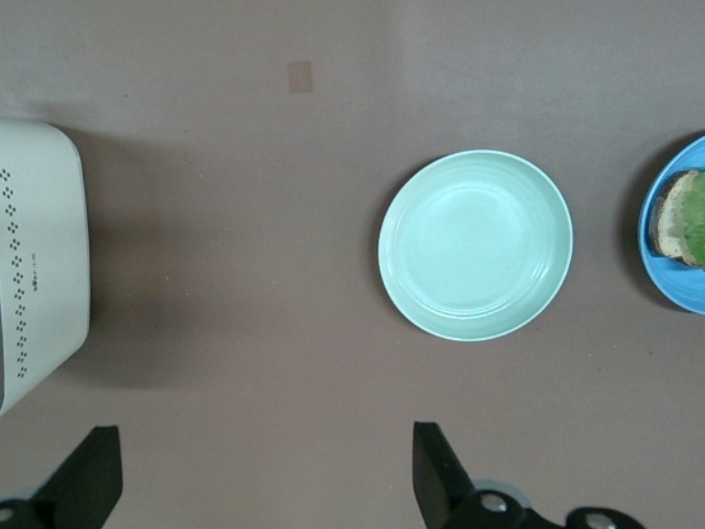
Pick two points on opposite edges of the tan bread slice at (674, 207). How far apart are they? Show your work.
Actual size ≈ 8.3 cm
Opposite edges: (674, 257), (675, 176)
Apparent size = √((675 - 674)² + (257 - 176)²) = 81 px
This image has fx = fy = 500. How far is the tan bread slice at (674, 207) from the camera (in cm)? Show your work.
Distance from the camera = focal length · actual size / apparent size = 500 · 8.3 / 81 = 51.2 cm
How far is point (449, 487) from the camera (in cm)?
11.4
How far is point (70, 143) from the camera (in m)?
0.481
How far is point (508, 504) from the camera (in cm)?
10.3
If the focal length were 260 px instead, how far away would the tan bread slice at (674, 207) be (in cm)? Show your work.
Distance from the camera = focal length · actual size / apparent size = 260 · 8.3 / 81 = 26.6 cm
